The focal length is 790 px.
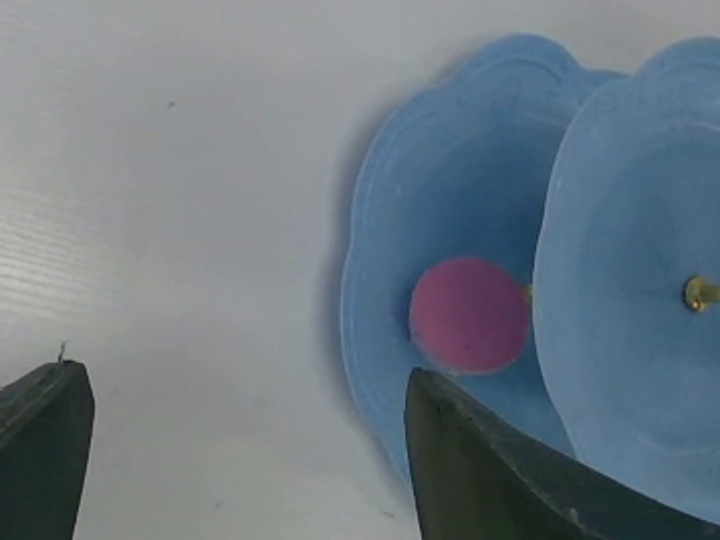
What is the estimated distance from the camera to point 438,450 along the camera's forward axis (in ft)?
0.383

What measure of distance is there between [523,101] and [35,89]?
0.794ft

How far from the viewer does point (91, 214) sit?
319 mm

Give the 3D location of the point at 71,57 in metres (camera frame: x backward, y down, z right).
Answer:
(-0.316, -0.088, -0.119)

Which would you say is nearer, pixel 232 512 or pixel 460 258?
pixel 232 512

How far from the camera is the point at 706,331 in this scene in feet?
1.155

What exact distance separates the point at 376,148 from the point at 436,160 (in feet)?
0.120

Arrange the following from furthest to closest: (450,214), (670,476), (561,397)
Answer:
(450,214) > (670,476) > (561,397)

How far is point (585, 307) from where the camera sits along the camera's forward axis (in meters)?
0.311

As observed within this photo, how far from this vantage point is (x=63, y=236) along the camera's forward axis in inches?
12.30

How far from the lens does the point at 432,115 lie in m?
0.390

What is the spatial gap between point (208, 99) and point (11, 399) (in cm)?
25.4

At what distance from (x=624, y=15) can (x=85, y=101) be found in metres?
0.318

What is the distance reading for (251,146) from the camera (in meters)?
0.356

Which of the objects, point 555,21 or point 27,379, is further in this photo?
point 555,21

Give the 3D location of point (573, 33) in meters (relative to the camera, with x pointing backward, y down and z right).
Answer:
(-0.458, -0.132, 0.118)

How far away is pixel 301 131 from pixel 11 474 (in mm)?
286

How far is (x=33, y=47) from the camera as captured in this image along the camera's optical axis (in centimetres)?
30.8

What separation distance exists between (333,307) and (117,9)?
6.44 inches

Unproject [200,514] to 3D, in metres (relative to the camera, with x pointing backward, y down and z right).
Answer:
(-0.339, 0.108, -0.070)

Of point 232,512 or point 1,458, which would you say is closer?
point 1,458

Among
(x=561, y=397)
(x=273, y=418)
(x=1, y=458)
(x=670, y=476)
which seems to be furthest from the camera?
(x=273, y=418)

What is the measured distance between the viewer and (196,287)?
341 millimetres
